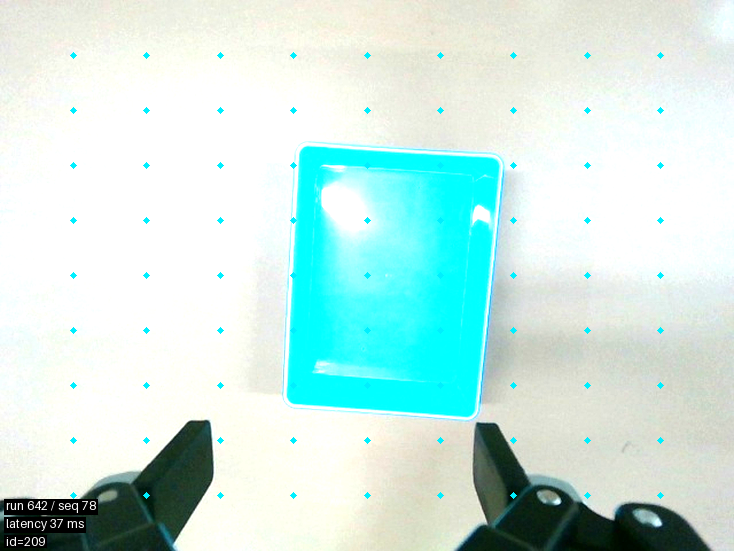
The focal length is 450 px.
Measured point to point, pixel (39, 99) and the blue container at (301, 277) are 44.4cm apart.
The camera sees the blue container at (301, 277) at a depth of 57.3cm.
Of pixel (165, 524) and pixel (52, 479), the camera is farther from pixel (52, 479).
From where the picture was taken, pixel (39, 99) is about 60.9cm away.
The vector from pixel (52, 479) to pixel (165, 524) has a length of 74.1cm.
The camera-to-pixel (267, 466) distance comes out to 66.5cm.
